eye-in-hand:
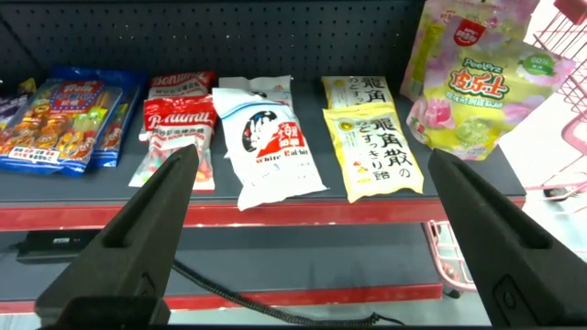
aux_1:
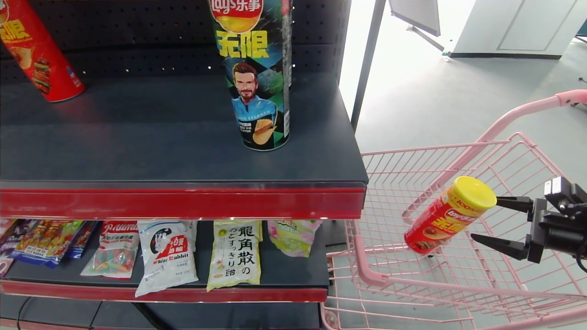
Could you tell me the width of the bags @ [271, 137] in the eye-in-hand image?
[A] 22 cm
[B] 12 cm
B

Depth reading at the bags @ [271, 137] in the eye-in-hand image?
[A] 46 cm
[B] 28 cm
A

